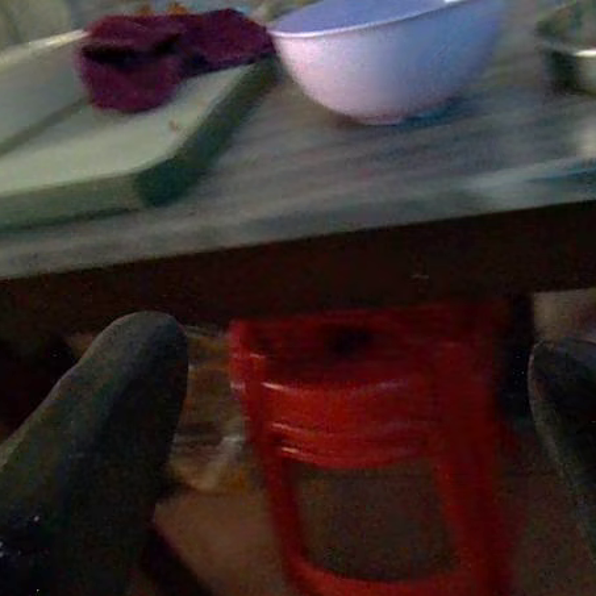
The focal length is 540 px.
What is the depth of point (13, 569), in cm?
5.5
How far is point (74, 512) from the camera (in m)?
0.060
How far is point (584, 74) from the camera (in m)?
0.284
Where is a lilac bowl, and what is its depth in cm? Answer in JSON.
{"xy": [388, 53], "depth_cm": 26.6}
